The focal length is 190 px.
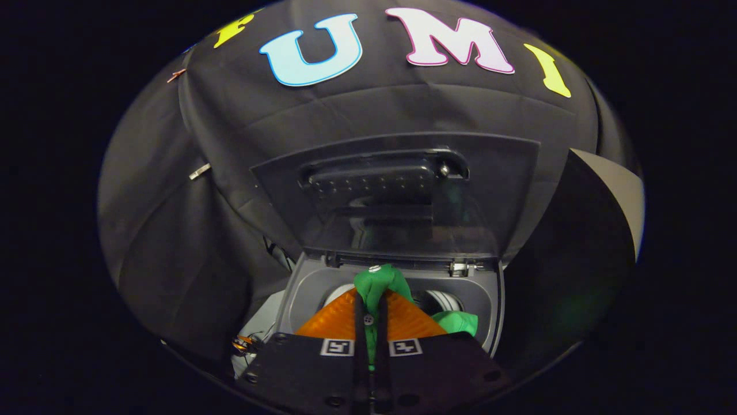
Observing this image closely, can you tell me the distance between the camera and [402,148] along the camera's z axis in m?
0.163

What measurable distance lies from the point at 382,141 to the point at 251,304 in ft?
4.047

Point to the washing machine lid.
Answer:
[495, 190]

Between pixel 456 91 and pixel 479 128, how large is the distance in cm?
14.7

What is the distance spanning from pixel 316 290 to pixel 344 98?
21.34 inches

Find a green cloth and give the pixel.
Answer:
(377,285)

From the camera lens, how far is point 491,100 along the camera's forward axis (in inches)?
14.34

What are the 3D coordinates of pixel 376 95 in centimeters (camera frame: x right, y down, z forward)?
(0.9, -37.0, 41.4)

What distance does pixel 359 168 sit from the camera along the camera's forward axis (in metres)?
0.183

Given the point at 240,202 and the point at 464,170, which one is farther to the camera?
the point at 240,202

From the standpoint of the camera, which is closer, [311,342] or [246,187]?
[311,342]

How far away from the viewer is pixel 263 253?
0.895 m

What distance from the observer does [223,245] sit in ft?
2.281

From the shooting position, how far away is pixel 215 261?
0.653 m

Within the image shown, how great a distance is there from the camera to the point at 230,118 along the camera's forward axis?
440 millimetres

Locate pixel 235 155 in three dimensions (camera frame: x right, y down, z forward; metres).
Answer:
(-0.543, -0.268, 0.563)

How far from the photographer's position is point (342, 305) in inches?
4.46

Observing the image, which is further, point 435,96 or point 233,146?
point 233,146

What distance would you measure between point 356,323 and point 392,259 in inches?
7.54
